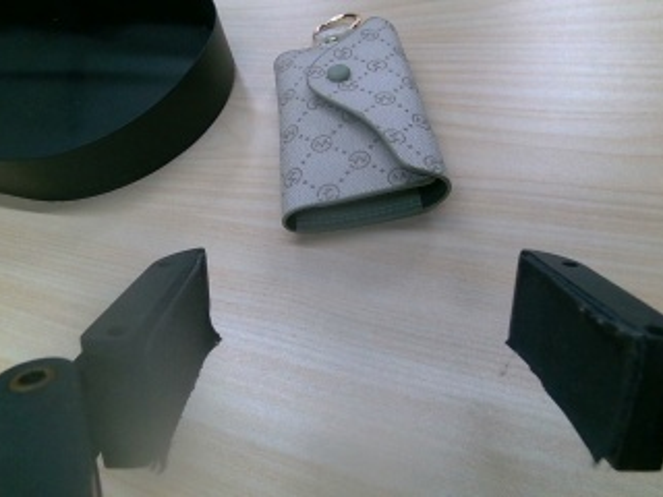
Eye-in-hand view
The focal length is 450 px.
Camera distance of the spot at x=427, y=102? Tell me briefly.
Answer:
The depth is 8.5 in.
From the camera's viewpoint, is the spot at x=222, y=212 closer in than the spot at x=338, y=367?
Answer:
nope
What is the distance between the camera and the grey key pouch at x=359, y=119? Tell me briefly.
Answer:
Depth: 7.2 in.
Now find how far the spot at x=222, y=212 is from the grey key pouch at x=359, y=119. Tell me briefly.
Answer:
~2.8 in
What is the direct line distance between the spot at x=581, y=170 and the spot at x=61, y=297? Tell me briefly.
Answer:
I'd say 8.6 in.
